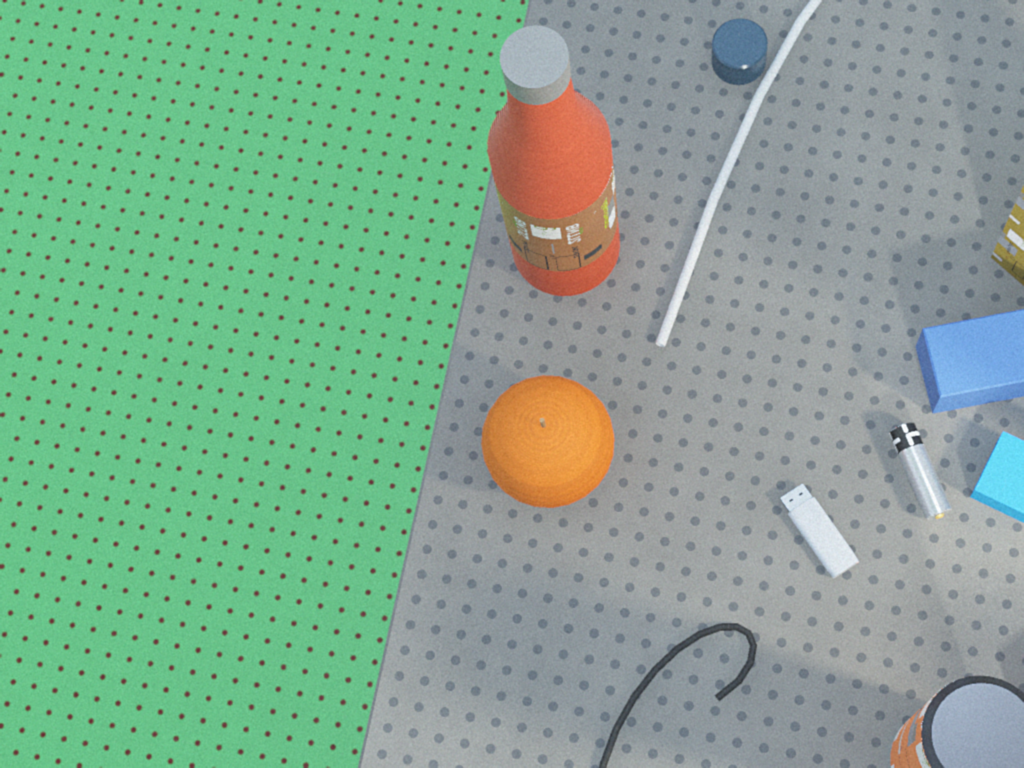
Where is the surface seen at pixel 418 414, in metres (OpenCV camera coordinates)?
(-0.086, 0.028, 1.710)

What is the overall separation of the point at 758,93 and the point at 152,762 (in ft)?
2.964

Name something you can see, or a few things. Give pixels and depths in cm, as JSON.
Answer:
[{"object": "bottle", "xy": [553, 169], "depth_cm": 87.1}, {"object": "battery", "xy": [920, 471], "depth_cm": 96.1}]

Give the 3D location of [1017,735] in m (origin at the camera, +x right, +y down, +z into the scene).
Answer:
(0.219, 0.152, 0.803)

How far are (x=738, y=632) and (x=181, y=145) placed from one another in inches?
40.23

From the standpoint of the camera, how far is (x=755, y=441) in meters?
0.988

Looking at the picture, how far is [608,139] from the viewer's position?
892 millimetres

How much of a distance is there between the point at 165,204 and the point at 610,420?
938mm

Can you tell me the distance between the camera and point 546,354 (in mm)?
1012

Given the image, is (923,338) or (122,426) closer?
(923,338)

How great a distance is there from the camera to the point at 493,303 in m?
1.023

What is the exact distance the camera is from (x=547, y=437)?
93.3cm

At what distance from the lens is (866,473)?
0.978 meters

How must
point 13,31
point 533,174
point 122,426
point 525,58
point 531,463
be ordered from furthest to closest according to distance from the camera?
point 13,31
point 122,426
point 531,463
point 533,174
point 525,58

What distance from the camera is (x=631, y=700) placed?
3.120 ft

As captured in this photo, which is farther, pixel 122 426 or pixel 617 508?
pixel 122 426

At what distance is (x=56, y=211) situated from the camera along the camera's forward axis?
1801 mm

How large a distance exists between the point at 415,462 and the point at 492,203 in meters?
0.684
